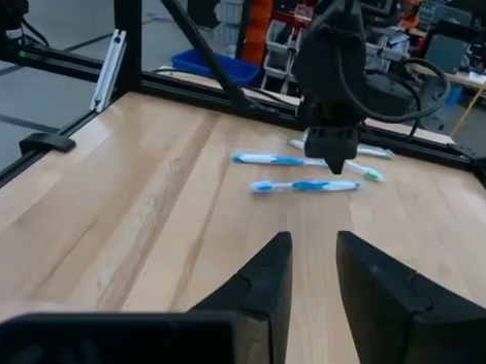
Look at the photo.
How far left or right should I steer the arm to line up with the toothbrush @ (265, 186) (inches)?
Maybe 1.3 in left.
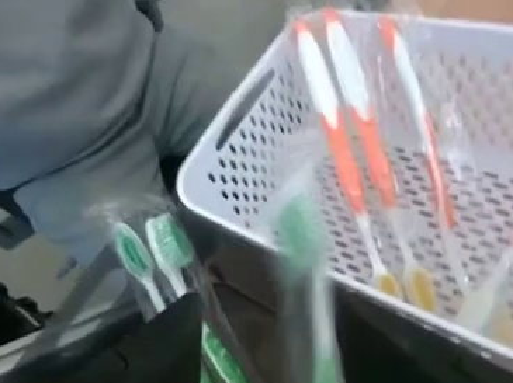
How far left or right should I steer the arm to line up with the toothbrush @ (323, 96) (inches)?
Maybe 1.8 in right.
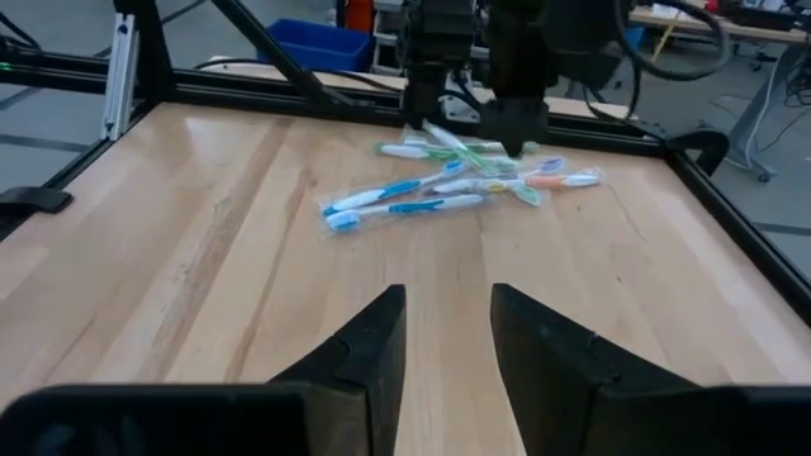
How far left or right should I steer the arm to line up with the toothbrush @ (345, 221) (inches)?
Maybe 2.9 in left.
